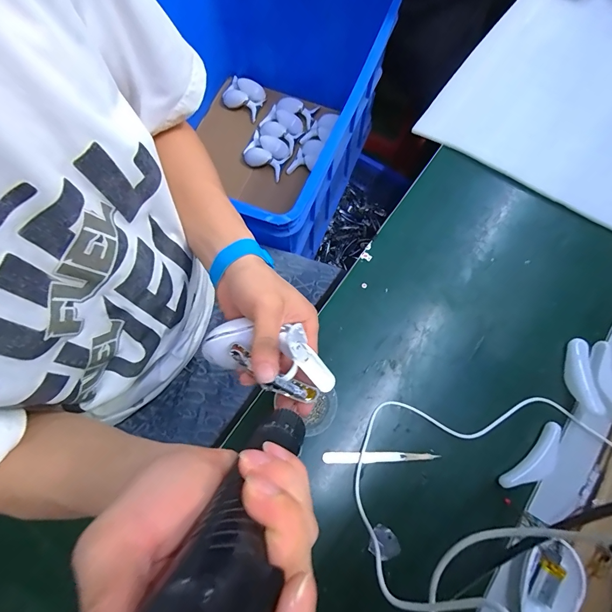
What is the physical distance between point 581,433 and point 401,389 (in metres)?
0.197

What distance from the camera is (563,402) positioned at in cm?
39.4

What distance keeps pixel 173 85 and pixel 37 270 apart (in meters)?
0.222

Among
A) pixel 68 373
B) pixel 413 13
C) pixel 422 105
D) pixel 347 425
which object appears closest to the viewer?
pixel 68 373

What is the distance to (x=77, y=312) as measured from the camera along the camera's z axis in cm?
27.7

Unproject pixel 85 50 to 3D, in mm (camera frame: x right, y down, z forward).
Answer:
(-152, -176, 242)

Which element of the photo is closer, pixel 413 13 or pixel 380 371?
pixel 380 371

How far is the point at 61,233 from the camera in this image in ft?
0.771

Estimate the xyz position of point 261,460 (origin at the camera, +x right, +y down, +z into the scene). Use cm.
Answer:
(-2.3, 8.0, 18.1)

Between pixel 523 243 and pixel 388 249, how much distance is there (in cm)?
17.8

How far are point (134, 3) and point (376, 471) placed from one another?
485 millimetres

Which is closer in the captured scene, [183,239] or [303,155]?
[183,239]

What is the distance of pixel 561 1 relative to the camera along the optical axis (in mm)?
583

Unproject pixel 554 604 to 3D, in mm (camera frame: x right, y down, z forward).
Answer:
(231, 277, 326)

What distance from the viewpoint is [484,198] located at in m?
0.476

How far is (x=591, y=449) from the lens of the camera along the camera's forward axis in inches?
14.95

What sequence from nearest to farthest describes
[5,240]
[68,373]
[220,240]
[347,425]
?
[5,240]
[68,373]
[220,240]
[347,425]

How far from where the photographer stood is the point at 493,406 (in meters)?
0.403

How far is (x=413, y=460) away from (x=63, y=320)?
35.8cm

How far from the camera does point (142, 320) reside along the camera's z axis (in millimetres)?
330

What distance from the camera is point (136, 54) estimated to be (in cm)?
30.5

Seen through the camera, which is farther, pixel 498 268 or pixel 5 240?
pixel 498 268

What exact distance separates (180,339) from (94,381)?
153mm
